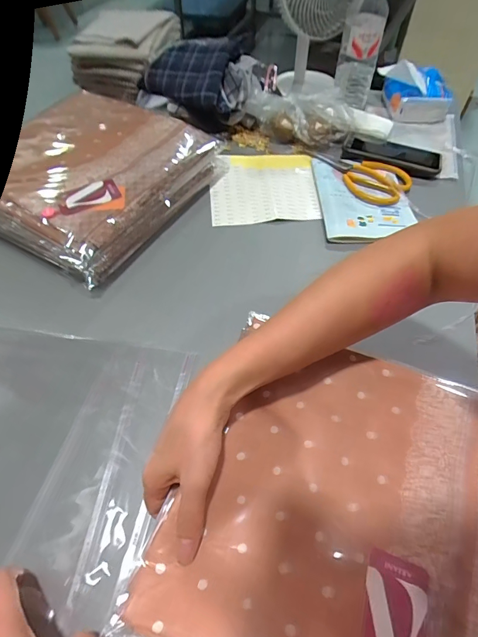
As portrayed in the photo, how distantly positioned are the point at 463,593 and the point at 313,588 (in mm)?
113

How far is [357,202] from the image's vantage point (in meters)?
0.58

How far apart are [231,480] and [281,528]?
0.180 feet

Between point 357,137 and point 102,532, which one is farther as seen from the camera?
point 357,137

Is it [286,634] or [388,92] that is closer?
[286,634]

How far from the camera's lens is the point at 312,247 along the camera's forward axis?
0.58 meters

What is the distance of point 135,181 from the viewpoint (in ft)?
1.68

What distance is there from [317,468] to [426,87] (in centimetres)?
74.7

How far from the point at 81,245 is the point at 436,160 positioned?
647 millimetres

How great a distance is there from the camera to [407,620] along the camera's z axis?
26.8 centimetres

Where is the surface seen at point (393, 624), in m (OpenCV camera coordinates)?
(0.111, 0.221, 0.266)

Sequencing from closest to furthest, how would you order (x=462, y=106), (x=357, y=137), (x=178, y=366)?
(x=178, y=366), (x=357, y=137), (x=462, y=106)

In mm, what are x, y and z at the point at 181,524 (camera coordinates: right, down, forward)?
(-44, 157, 282)

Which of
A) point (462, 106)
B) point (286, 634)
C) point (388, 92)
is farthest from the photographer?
point (462, 106)

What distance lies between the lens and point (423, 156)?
0.70 metres

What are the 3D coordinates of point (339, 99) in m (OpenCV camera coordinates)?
(0.194, -0.423, 0.715)

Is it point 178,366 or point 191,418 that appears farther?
point 178,366

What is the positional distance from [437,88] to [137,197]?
63.1 cm

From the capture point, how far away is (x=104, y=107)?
2.015ft

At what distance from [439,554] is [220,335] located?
1.438 ft

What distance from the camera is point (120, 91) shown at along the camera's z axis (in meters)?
0.77

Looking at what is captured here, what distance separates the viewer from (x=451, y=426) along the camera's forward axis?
346mm

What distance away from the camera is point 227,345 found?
2.174 ft
